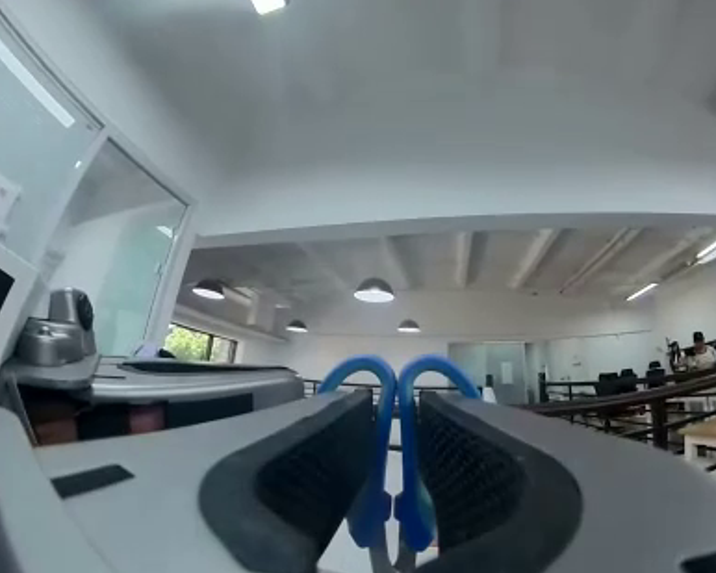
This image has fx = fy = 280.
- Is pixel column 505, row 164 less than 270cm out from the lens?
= yep
